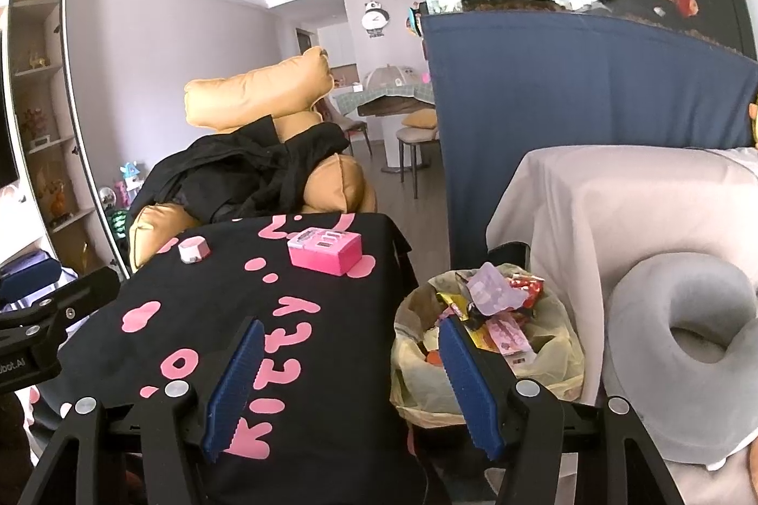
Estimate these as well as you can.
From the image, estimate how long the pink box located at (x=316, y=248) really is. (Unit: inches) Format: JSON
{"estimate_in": 5.0}
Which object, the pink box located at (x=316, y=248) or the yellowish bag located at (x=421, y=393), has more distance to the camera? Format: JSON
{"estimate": "pink box"}
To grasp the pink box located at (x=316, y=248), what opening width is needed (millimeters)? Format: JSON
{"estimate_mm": 73}
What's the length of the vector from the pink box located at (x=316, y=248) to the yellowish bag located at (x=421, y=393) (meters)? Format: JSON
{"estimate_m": 0.295}
